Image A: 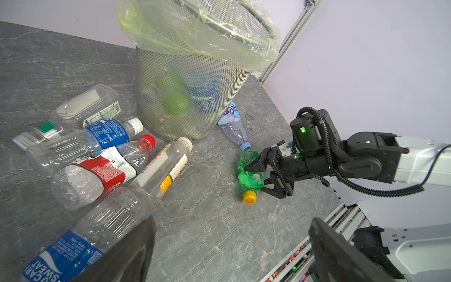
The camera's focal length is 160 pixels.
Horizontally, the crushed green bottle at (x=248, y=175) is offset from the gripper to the right.
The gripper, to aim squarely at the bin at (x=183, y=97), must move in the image up.
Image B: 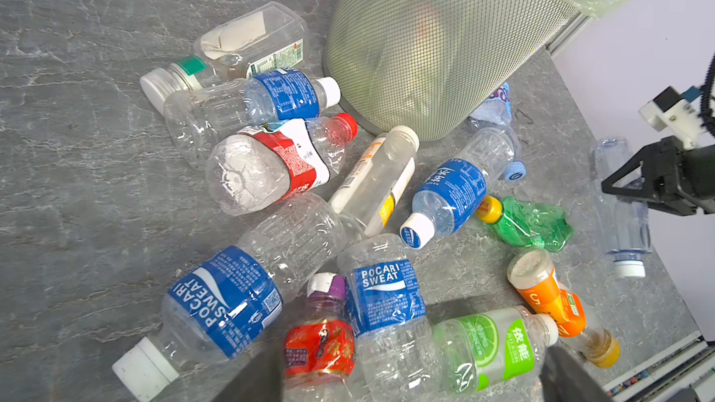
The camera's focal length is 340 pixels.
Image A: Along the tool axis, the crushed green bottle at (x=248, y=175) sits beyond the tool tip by 26.2 cm.
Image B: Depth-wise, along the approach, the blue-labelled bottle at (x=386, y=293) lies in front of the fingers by 14.8 cm.
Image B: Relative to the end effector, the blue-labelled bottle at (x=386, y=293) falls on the left.
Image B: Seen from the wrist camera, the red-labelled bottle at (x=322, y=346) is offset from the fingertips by 5.8 cm left.
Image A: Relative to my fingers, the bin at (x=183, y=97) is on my left.
